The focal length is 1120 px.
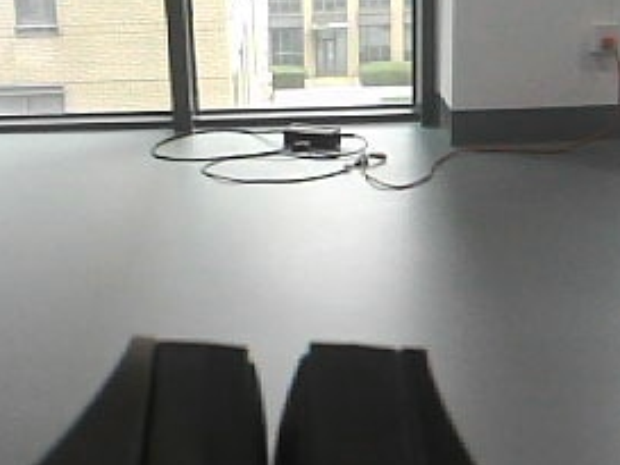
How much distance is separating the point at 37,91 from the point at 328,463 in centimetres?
364.4

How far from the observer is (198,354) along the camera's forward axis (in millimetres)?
114

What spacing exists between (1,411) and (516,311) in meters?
1.014

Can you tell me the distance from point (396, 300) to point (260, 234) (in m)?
0.493

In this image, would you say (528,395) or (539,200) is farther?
(539,200)

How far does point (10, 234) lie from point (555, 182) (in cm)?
142.6

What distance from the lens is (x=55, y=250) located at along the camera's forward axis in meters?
2.621

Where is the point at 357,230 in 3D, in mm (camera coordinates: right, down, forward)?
(115, -6, 2722)

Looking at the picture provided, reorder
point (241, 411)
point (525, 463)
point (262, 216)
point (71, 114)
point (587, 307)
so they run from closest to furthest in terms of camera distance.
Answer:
1. point (241, 411)
2. point (525, 463)
3. point (587, 307)
4. point (262, 216)
5. point (71, 114)

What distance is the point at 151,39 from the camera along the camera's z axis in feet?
11.627

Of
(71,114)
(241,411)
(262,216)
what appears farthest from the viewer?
(71,114)

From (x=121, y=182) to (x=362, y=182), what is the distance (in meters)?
0.669

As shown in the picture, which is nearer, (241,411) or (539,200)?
(241,411)

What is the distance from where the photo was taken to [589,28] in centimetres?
327.7

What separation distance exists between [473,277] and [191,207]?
0.809 meters

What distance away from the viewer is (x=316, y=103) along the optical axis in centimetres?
363.7

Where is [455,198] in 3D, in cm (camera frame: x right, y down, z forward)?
(37.5, -8.9, 292.7)

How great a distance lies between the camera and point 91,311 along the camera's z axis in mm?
2296

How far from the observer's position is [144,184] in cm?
308.1

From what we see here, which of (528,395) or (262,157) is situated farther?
(262,157)

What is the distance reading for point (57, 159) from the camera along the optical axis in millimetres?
3312

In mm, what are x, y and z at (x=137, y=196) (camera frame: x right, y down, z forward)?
(-463, -97, 2997)

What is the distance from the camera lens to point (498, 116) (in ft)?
11.007
